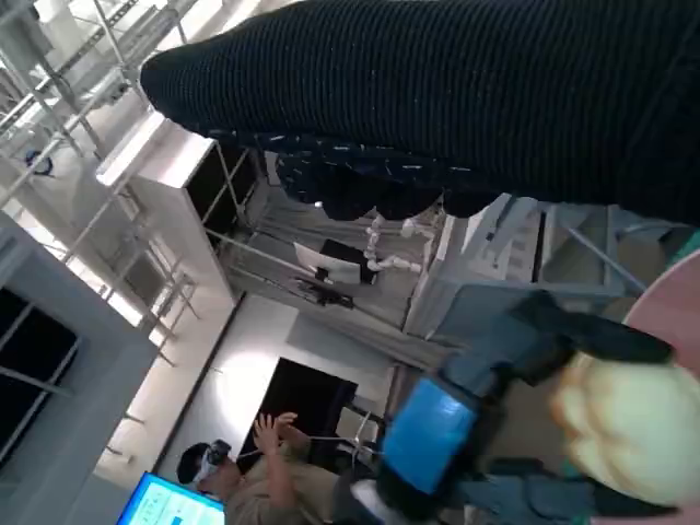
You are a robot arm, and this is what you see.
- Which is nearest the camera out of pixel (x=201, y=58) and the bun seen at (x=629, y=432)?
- Pixel (x=201, y=58)
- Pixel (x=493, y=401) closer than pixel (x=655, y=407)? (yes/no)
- No
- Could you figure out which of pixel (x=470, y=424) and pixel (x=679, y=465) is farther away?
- Pixel (x=470, y=424)
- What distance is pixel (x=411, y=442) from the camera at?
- 7.7 inches
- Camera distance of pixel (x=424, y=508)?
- 7.8 inches
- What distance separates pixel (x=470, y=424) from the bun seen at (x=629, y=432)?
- 2.3 inches
